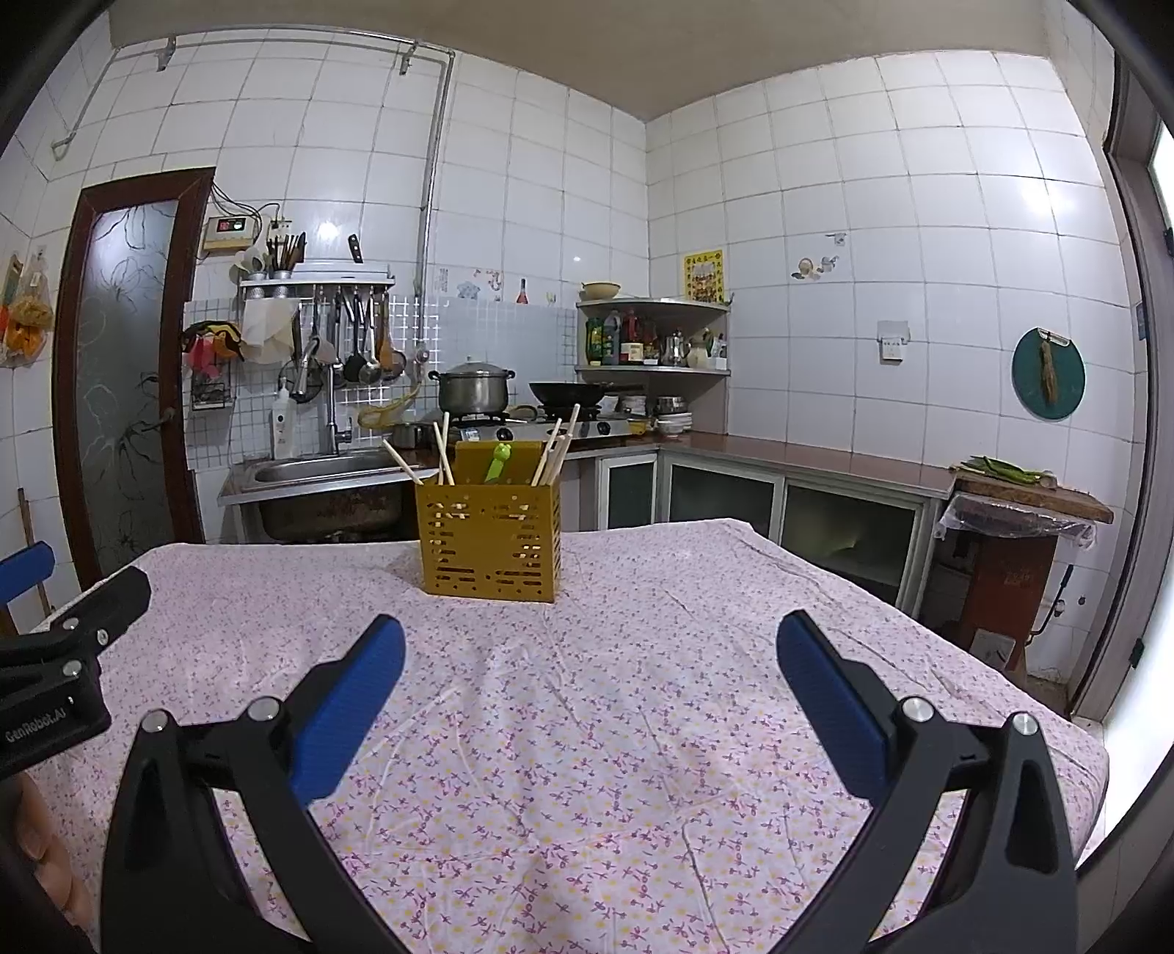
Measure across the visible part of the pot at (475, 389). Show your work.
True span ≈ 23.0 cm
Edges: (439, 390), (507, 386)
Span in the image = √((507 - 439)² + (390 - 386)²) = 68 px
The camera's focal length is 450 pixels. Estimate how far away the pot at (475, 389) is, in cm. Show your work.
Depth = focal length · true span / span in the image = 450 · 23.0 / 68 = 152.2 cm
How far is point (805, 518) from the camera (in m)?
1.36
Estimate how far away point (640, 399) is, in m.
2.20
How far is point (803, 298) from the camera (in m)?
1.73
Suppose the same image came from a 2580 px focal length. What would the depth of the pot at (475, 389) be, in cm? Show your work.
Depth = focal length · true span / span in the image = 2580 · 23.0 / 68 = 872.6 cm
